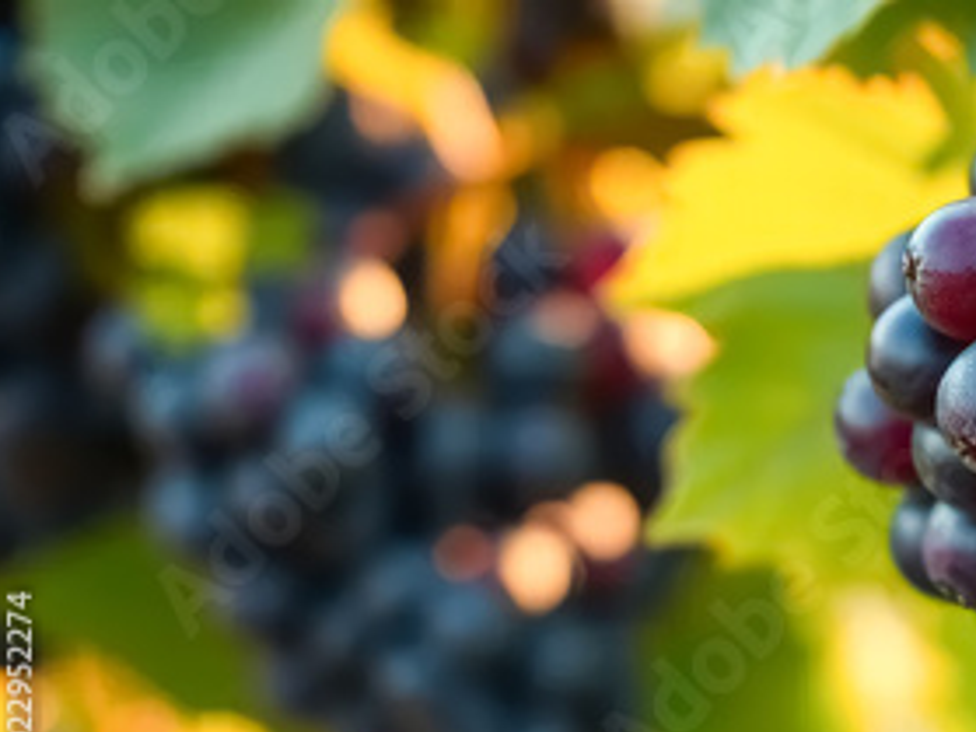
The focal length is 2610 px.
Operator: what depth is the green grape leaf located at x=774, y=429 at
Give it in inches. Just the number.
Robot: 15.1
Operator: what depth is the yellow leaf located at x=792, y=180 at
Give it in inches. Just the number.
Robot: 15.4
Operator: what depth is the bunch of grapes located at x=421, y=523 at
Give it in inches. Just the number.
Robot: 17.7
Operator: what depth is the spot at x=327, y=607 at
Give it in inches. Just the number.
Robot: 17.8
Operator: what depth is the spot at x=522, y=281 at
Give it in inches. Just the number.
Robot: 17.6
